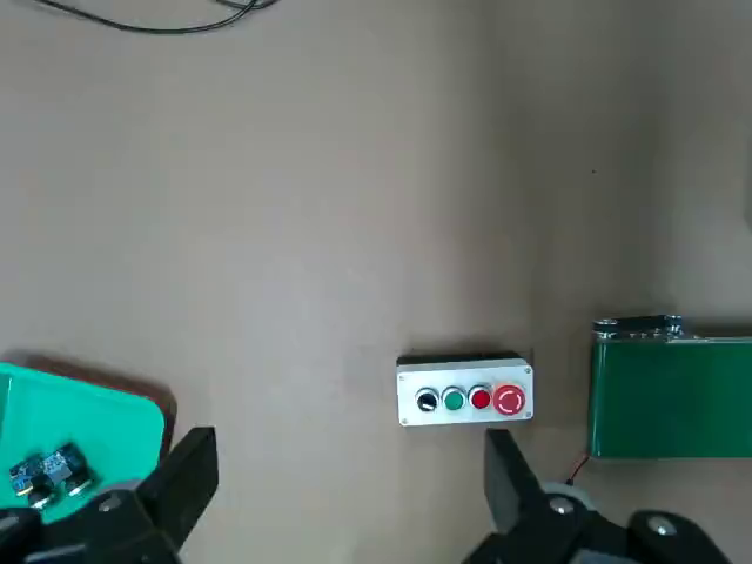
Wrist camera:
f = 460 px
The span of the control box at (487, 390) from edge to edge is 7.7 centimeters.
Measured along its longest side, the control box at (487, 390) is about 16.9 centimeters.
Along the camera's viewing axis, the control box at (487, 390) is 56.1 centimeters out.
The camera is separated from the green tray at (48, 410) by 66.4 centimeters.
